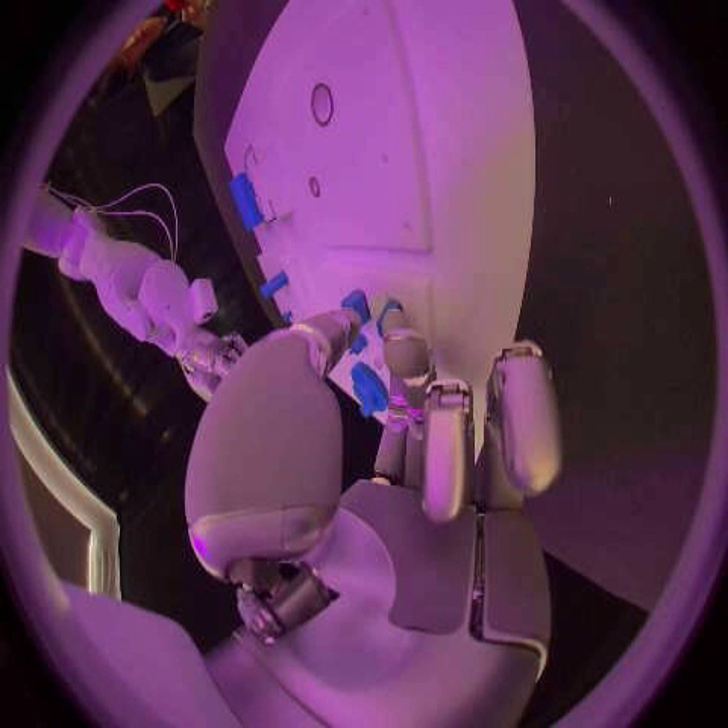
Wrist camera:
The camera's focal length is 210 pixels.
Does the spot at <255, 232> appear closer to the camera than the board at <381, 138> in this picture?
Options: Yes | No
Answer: No
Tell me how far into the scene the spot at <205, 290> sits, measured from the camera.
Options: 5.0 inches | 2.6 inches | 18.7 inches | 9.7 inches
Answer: 9.7 inches
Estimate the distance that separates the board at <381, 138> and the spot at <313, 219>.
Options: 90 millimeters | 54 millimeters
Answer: 90 millimeters
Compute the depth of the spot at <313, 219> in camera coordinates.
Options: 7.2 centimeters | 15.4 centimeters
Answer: 15.4 centimeters
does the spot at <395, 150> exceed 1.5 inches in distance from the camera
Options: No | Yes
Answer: Yes
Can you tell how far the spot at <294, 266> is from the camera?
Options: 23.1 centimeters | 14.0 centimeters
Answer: 23.1 centimeters
